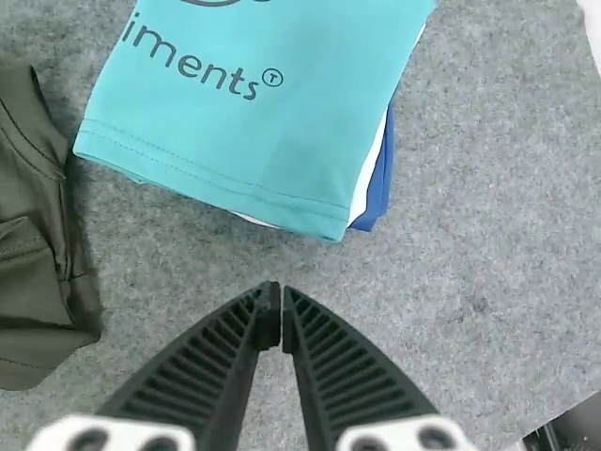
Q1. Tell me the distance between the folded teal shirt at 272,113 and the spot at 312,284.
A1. Estimated: 11.5 cm.

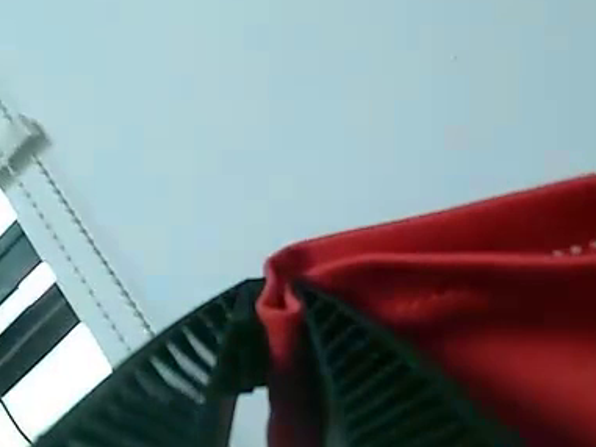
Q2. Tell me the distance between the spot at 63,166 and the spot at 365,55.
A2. Estimated: 39.6 cm.

